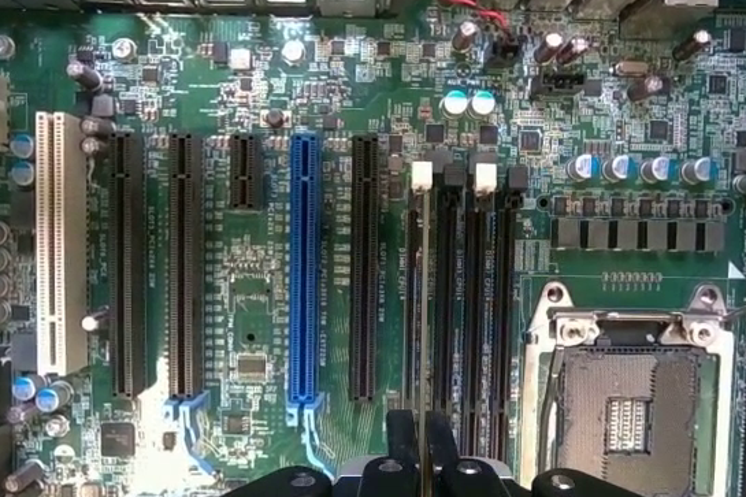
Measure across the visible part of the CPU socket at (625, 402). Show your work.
Actual size ≈ 7.8 cm
Endpoints: (521, 402), (733, 404)
Apparent size = √((733 - 521)² + (404 - 402)²) = 212 px
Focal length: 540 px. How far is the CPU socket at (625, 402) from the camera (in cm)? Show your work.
Distance = focal length · actual size / apparent size = 540 · 7.8 / 212 = 19.9 cm
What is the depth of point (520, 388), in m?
0.19
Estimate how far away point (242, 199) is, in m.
0.18
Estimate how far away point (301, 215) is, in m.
0.18
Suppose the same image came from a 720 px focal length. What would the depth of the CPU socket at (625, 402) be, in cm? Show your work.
Distance = focal length · actual size / apparent size = 720 · 7.8 / 212 = 26.5 cm
